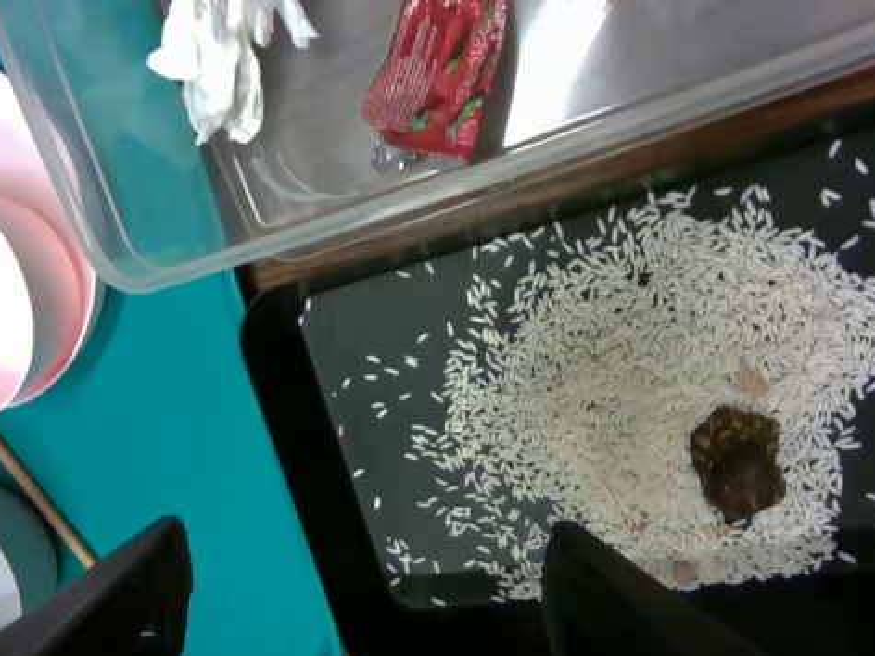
Which way, and how far, should the hand shift sideways to be centered on the teal tray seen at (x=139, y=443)? Answer: Left: 4.9 in
What is the remaining forward travel for the fingers to reach the teal tray? Answer: 8.0 in
From the end effector's own viewpoint, up or down to point at the white tissue seen at (x=214, y=76)? Answer: Up
How far to go forward till I'm level with the white tissue seen at (x=214, y=76)? Answer: 7.4 in
Give me the side offset to the white tissue seen at (x=214, y=76), measured from the fingertips. Answer: Left: 2.4 in
